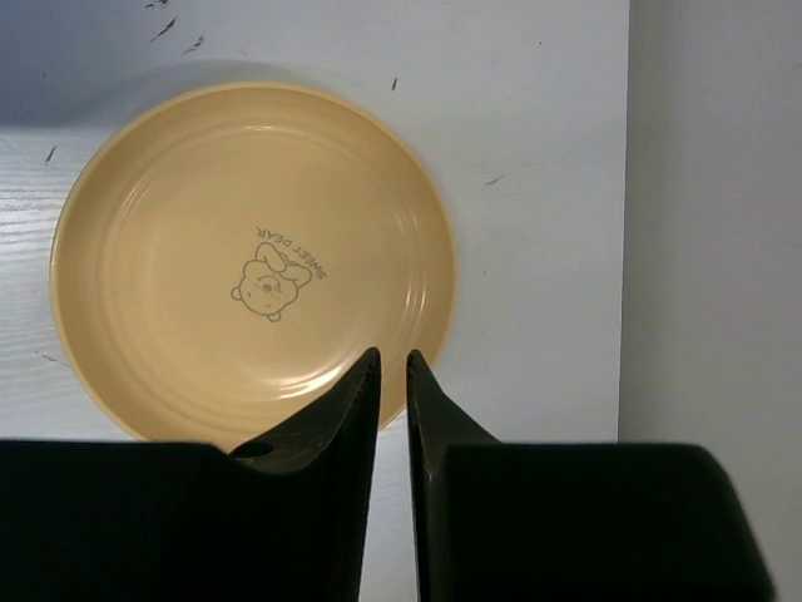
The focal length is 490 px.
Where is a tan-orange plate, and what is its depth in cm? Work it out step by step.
Position in the image: (255, 237)
Opposite edges: (51, 295), (449, 231)
Size in pixels = √((449 − 51)² + (295 − 231)²) = 403 px
True size ≈ 19.5 cm
Depth = focal length × true size ÷ size in pixels = 490 × 19.5 ÷ 403 = 23.7 cm
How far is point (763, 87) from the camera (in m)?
0.29
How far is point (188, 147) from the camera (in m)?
0.24
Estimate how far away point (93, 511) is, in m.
0.03
